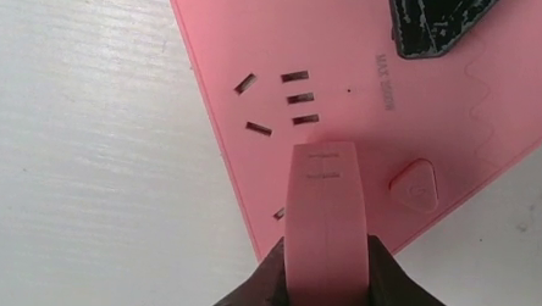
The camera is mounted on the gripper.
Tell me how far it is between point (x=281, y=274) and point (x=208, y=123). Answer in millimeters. Straight line: 93 millimeters.
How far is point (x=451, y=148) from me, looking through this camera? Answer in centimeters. It's 15.0 centimeters away.
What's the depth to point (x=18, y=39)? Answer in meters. I'd say 0.191 meters.
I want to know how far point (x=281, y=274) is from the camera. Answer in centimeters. It's 11.0 centimeters away.
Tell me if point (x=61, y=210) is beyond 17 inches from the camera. no
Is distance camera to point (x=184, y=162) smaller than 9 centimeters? no
